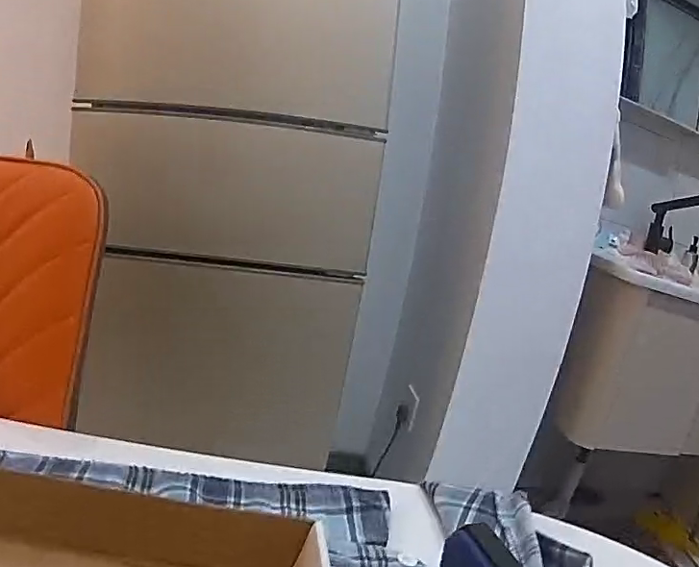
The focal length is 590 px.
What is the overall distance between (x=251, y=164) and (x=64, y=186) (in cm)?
55.1

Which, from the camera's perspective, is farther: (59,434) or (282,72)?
(282,72)

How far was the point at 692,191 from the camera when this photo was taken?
5.384ft

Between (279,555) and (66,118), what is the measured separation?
1.35m

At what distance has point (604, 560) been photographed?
35.2 cm

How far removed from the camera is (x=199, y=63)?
2.893 ft

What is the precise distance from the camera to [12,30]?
4.032 feet

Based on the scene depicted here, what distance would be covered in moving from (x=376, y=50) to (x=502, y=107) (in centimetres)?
32.1

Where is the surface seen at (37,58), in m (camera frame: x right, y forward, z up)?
(-0.742, 1.261, 0.596)

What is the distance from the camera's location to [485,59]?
1.20m

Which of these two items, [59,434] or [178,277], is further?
[178,277]

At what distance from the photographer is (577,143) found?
1097 millimetres

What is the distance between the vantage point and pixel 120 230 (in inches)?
36.58

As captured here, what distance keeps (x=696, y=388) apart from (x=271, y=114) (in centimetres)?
119.7

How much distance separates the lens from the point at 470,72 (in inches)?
50.57

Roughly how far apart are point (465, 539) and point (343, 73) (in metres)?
0.91

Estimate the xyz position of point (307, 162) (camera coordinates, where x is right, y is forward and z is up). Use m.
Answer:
(-0.064, 0.952, 0.196)

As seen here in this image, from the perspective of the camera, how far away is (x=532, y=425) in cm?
124.5

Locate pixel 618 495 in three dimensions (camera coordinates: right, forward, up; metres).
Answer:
(1.016, 1.888, -0.705)

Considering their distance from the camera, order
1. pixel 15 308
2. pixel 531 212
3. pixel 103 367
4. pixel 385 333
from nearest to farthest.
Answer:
1. pixel 15 308
2. pixel 103 367
3. pixel 531 212
4. pixel 385 333

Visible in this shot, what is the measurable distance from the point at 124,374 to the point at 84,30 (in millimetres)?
612

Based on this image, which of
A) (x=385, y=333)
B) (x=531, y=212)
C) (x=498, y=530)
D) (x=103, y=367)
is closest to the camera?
(x=498, y=530)

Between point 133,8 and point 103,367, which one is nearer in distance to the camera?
point 133,8
